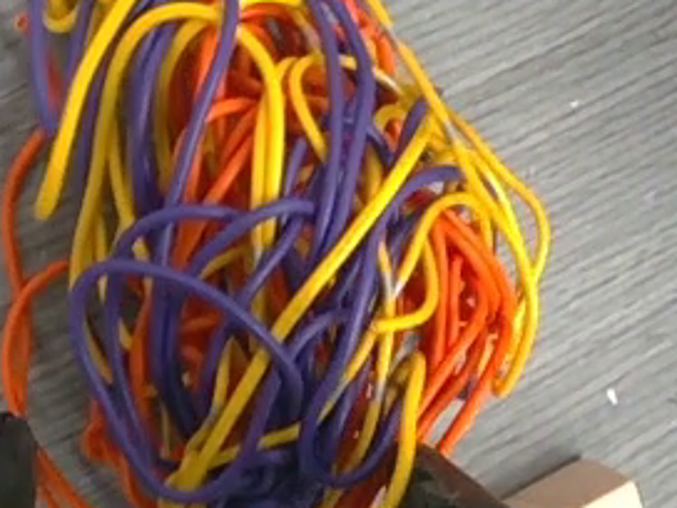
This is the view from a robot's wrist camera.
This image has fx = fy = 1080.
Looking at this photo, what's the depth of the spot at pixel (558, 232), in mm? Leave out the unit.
194

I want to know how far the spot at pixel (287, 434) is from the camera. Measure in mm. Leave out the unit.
133

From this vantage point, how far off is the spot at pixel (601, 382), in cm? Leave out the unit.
20.2

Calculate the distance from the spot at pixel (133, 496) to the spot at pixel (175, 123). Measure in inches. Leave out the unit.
2.4

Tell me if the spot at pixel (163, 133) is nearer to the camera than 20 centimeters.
Yes

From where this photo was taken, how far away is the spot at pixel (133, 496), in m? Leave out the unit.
0.161

